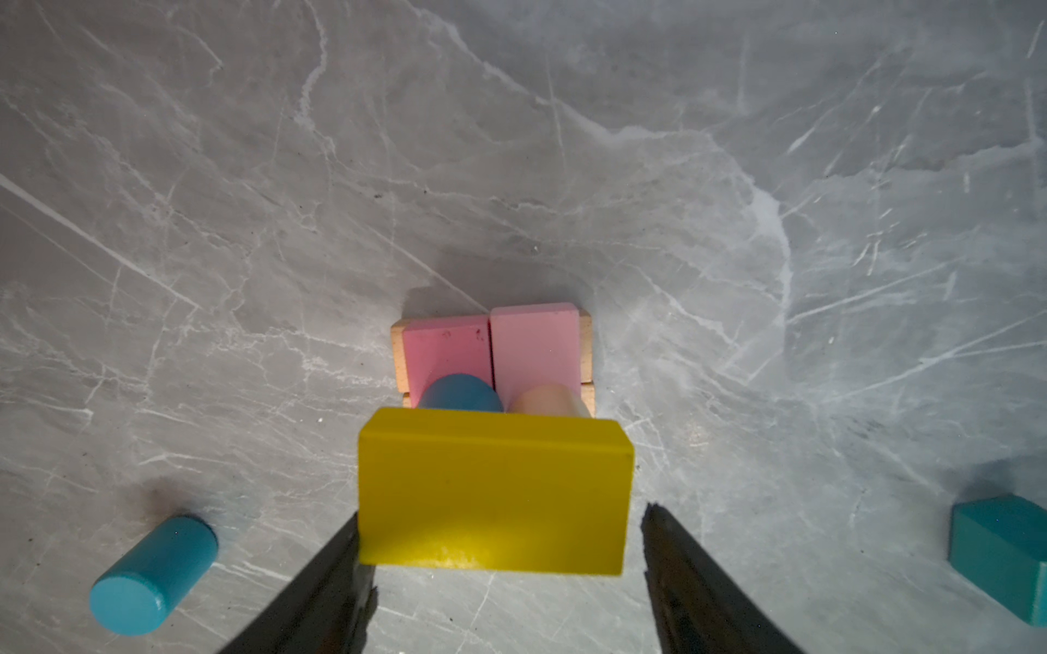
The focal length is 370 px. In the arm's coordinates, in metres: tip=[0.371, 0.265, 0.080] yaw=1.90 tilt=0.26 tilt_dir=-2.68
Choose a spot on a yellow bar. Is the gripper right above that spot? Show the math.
Yellow bar: at (488, 491)
Going straight down, the gripper lands at: (507, 526)
Error right in the picture ≈ -0.004 m
Error up in the picture ≈ 0.017 m
Picture right, in the arm's axes = (cos(yaw), sin(yaw)) = (cos(1.90), sin(1.90)) = (-0.323, 0.946)
Picture up, in the arm's axes = (-sin(yaw), cos(yaw)) = (-0.946, -0.323)
Move = error right · picture right + error up · picture up = -0.004 · (-0.323, 0.946) + 0.017 · (-0.946, -0.323) = (-0.015, -0.009) m
Target = tip + move = (0.371, 0.265) + (-0.015, -0.009) = (0.356, 0.256) m
Distance to move = √((-0.015)² + (-0.009)²) = 0.017 m
Lined up (within 0.02 m)? 0.017 < 0.02, so yes
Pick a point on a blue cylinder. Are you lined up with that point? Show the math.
Blue cylinder: at (147, 582)
Going straight down, the gripper lands at: (507, 526)
Error right in the picture ≈ -0.141 m
Error up in the picture ≈ -0.054 m
Picture right, in the arm's axes = (cos(yaw), sin(yaw)) = (cos(1.90), sin(1.90)) = (-0.323, 0.946)
Picture up, in the arm's axes = (-sin(yaw), cos(yaw)) = (-0.946, -0.323)
Move = error right · picture right + error up · picture up = -0.141 · (-0.323, 0.946) + (-0.054) · (-0.946, -0.323) = (0.097, -0.116) m
Target = tip + move = (0.371, 0.265) + (0.097, -0.116) = (0.468, 0.149) m
Distance to move = √(0.097² + (-0.116)²) = 0.151 m
Lined up (within 0.02 m)? 0.151 ≥ 0.02, so no
